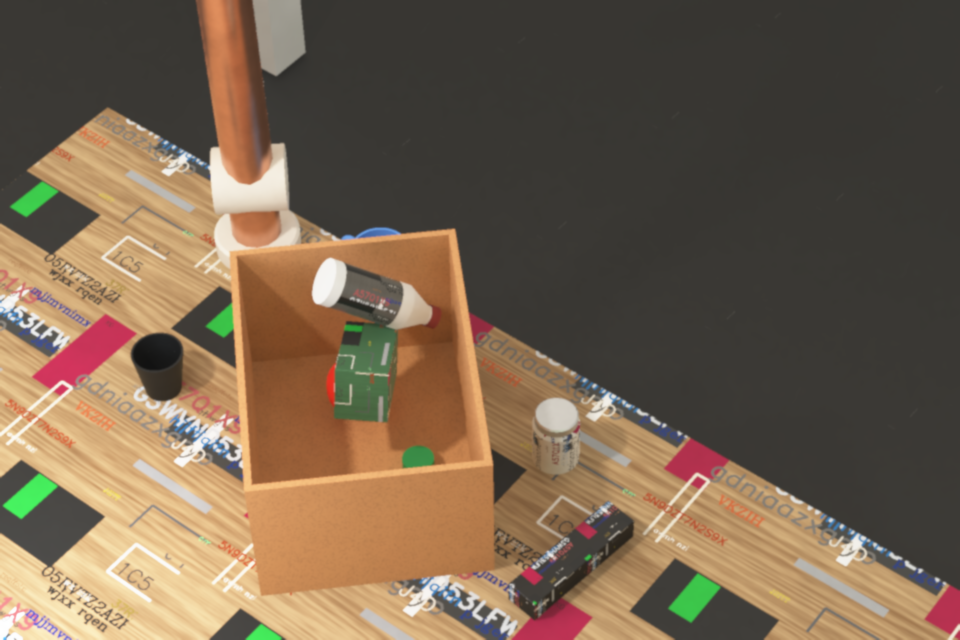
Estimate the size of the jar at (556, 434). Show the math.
True span ≈ 10.3 cm
Endpoints: (556, 398), (556, 473)
Apparent span = 473 − 398 = 75 px
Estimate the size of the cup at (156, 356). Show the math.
True span ≈ 9.2 cm
Endpoints: (156, 333), (156, 400)
Apparent span = 400 − 333 = 67 px
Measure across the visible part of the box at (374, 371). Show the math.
True span ≈ 8.1 cm
Endpoints: (335, 369), (396, 373)
Apparent span = √((396 − 335)² + (373 − 369)²) = 61 px
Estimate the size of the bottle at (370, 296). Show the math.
True span ≈ 17.6 cm
Endpoints: (315, 278), (439, 319)
Apparent span = √((439 − 315)² + (319 − 278)²) = 131 px
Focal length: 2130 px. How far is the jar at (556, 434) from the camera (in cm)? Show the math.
Distance from the camera = focal length × true span / apparent span = 2130 × 10.3 / 75 = 292.5 cm
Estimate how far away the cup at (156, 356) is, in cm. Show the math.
Distance from the camera = focal length × true span / apparent span = 2130 × 9.2 / 67 = 292.5 cm
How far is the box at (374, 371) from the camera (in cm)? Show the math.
Distance from the camera = focal length × true span / apparent span = 2130 × 8.1 / 61 = 282.8 cm
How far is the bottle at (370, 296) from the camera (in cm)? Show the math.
Distance from the camera = focal length × true span / apparent span = 2130 × 17.6 / 131 = 286.2 cm
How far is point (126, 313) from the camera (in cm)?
304.2
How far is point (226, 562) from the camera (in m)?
2.753
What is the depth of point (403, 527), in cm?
264.6
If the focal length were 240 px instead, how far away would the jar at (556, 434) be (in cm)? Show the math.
Distance from the camera = focal length × true span / apparent span = 240 × 10.3 / 75 = 33.0 cm
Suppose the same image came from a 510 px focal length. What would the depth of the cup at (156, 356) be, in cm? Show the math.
Distance from the camera = focal length × true span / apparent span = 510 × 9.2 / 67 = 70.0 cm
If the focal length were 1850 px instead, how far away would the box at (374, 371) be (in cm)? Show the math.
Distance from the camera = focal length × true span / apparent span = 1850 × 8.1 / 61 = 245.7 cm
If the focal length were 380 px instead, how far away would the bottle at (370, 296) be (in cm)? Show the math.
Distance from the camera = focal length × true span / apparent span = 380 × 17.6 / 131 = 51.1 cm
